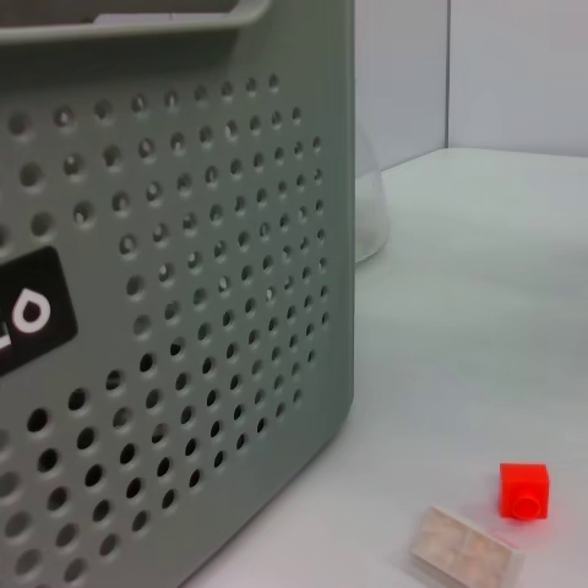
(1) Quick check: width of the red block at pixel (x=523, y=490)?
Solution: about 1.6 centimetres
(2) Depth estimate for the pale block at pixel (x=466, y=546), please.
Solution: about 22.5 centimetres
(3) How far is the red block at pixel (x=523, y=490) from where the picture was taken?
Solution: about 24.8 centimetres
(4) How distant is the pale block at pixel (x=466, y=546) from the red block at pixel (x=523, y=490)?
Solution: about 3.4 centimetres
